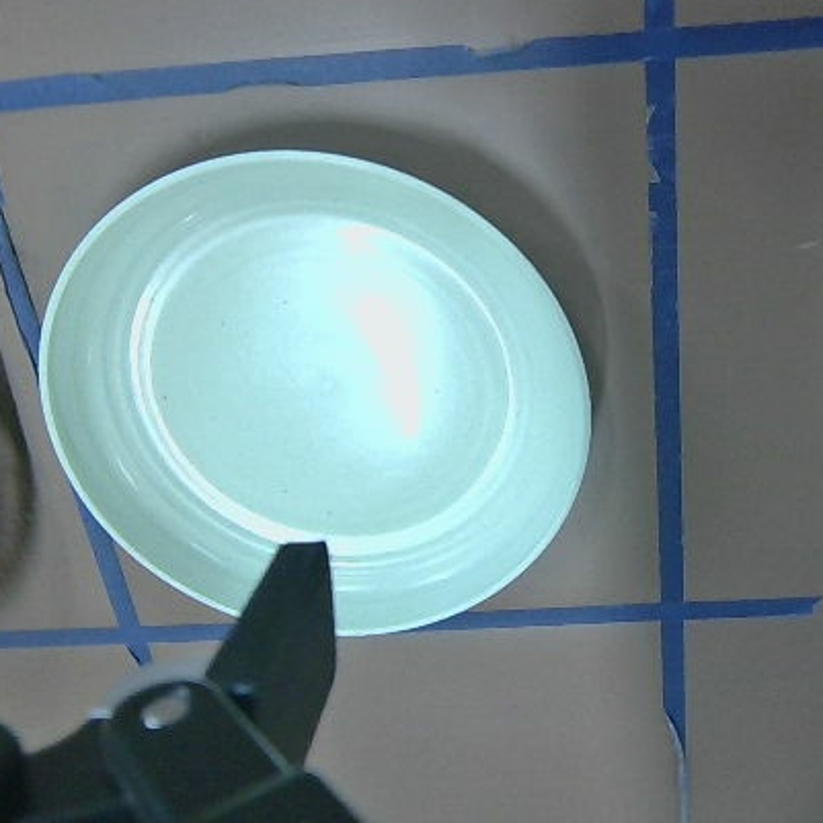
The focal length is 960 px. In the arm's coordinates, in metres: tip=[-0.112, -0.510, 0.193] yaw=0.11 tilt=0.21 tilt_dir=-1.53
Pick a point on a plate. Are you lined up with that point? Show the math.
Plate: pixel (298, 349)
Going straight down, the gripper lands at: (600, 217)
Gap right in the picture ~ -0.111 m
Gap up in the picture ~ -0.047 m
Picture right, in the arm's axes = (cos(yaw), sin(yaw)) = (cos(0.11), sin(0.11)) = (0.994, 0.110)
Picture up, in the arm's axes = (-sin(yaw), cos(yaw)) = (-0.110, 0.994)
Move = gap right * picture right + gap up * picture up = -0.111 * (0.994, 0.110) + (-0.047) * (-0.110, 0.994) = (-0.105, -0.059) m
Goal = tip + move = (-0.112, -0.510) + (-0.105, -0.059) = (-0.217, -0.569) m
Distance to move = sqrt((-0.105)**2 + (-0.059)**2) = 0.120 m
Lined up (within 0.02 m)? 0.120 >= 0.02, so no
